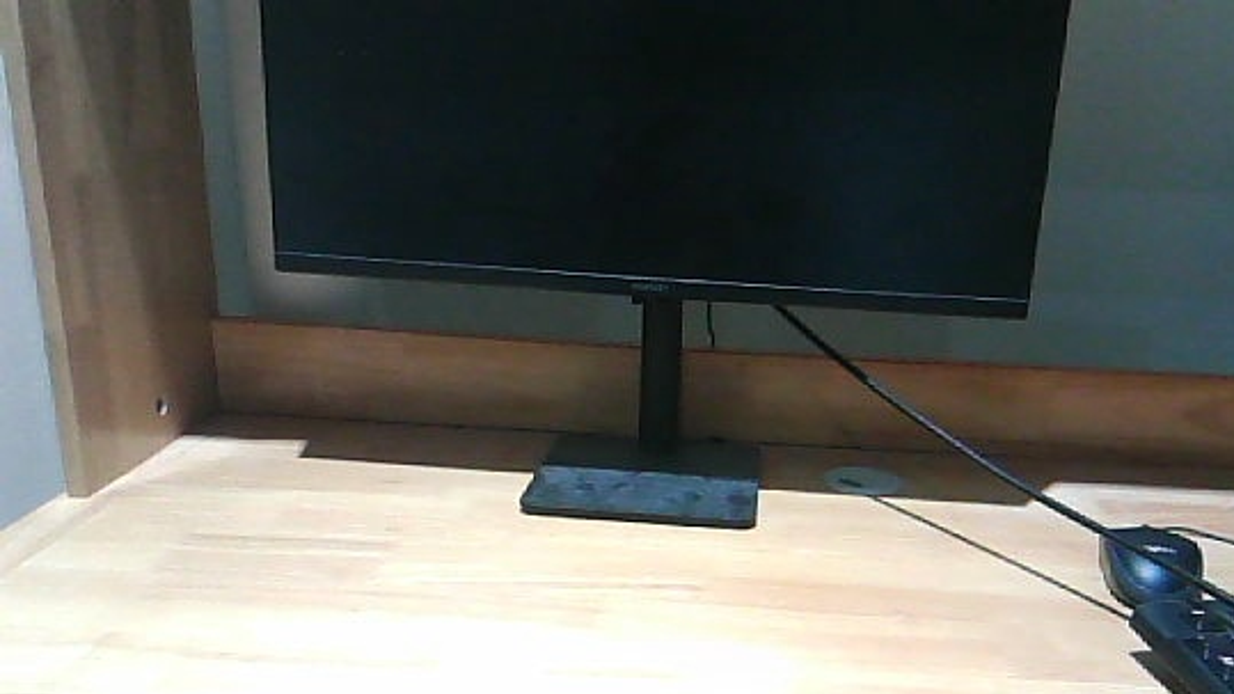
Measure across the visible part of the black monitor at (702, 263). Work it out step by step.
Physical span ≈ 52.9 cm
Endpoints: (275, 263), (1033, 263)
Span in pixels = 1033 - 275 = 758 px
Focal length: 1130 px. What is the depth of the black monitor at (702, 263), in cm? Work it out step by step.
Depth = focal length * physical span / span in pixels = 1130 * 52.9 / 758 = 78.9 cm
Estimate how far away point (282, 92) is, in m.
0.758
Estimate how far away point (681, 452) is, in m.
0.923
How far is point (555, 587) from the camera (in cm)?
70.1
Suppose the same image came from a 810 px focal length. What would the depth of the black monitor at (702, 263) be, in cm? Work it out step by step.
Depth = focal length * physical span / span in pixels = 810 * 52.9 / 758 = 56.5 cm
